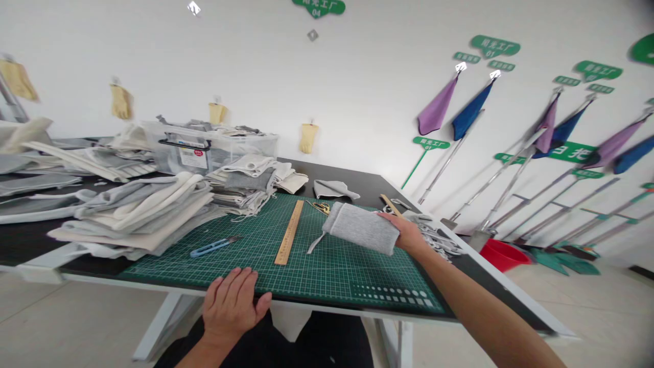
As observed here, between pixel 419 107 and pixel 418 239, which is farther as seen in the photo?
pixel 419 107

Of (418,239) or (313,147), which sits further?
(313,147)

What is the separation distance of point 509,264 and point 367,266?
221.8 cm

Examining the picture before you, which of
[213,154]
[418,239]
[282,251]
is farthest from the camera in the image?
[213,154]

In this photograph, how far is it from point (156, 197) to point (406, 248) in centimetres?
56.7

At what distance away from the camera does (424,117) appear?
3.946 feet

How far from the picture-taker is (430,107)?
116.8 cm

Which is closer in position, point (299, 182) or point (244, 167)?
point (244, 167)

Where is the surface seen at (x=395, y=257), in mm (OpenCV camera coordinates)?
(204, 280, 446)

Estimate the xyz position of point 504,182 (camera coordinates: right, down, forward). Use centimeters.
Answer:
(174.7, -1.0, 151.2)

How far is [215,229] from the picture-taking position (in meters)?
0.424

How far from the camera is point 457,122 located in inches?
47.36

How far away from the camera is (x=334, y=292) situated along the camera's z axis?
311mm

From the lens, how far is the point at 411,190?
1.546 metres

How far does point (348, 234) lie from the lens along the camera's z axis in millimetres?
356

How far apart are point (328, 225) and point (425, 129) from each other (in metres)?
1.357

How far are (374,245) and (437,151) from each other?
4.903 feet

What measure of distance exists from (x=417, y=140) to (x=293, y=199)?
127.6cm

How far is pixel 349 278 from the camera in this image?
34.8cm

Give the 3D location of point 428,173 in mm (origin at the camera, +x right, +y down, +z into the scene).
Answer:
(990, -121, 1475)

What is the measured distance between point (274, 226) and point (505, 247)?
2.215m

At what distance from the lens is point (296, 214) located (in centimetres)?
55.6

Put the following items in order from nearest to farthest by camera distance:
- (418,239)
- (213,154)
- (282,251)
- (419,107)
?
1. (418,239)
2. (282,251)
3. (213,154)
4. (419,107)
